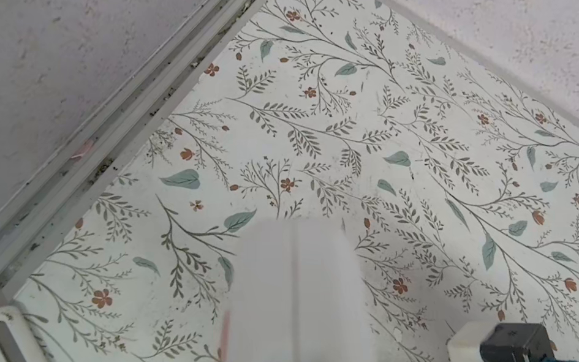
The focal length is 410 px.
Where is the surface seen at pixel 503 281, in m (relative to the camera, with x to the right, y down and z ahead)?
(0.218, 0.096, 0.402)

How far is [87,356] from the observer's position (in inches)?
11.49

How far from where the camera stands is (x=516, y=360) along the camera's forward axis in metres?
0.200

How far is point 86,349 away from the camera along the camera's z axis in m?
0.294

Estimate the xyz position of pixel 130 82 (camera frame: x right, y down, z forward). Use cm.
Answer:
(-17.0, -9.8, 46.2)

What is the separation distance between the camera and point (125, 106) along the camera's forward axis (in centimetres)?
44.3

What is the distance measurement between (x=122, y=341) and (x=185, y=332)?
0.044 metres

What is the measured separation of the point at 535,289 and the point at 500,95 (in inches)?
9.66

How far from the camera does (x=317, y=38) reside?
1.635 feet

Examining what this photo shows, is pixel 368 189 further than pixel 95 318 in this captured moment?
Yes

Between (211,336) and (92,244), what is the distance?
11.6 cm

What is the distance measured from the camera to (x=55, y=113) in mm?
387

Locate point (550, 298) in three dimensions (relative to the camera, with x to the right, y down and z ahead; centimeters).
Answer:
(27.0, 11.4, 40.6)

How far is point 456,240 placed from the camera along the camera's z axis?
0.412m

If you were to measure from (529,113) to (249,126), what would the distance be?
0.373 metres

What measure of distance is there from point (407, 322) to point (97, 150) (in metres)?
0.320

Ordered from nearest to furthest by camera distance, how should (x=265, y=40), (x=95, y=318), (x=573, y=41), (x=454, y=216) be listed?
(x=95, y=318) < (x=454, y=216) < (x=265, y=40) < (x=573, y=41)

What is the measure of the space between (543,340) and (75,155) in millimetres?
404

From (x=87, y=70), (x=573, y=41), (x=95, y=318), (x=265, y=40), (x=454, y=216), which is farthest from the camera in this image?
(x=573, y=41)

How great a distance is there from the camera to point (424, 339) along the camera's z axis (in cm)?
35.4

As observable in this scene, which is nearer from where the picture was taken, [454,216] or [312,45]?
[454,216]

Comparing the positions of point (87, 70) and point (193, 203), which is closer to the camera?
point (193, 203)

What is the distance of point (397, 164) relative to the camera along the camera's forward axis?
44.0cm
